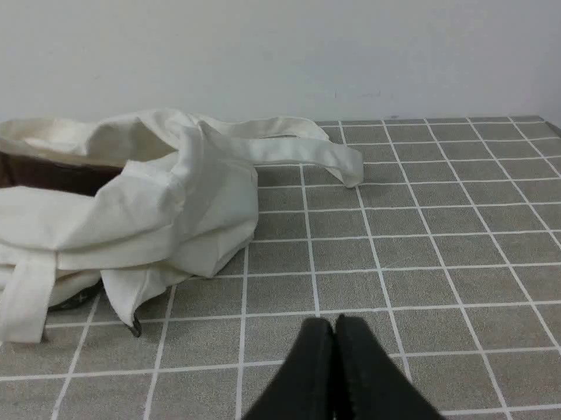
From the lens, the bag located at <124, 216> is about thirty centimetres away.
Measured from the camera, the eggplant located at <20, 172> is thirty-seven centimetres away.
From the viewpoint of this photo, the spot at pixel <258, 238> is forty-four centimetres away.
